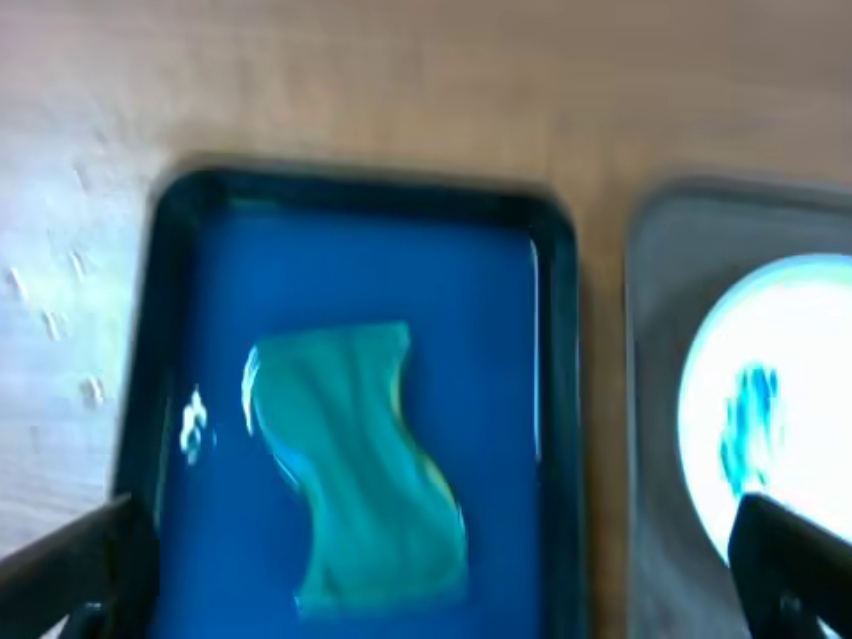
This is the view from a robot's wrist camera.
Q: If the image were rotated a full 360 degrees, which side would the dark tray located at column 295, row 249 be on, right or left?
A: Left.
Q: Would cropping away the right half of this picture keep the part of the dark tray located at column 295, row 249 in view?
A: Yes.
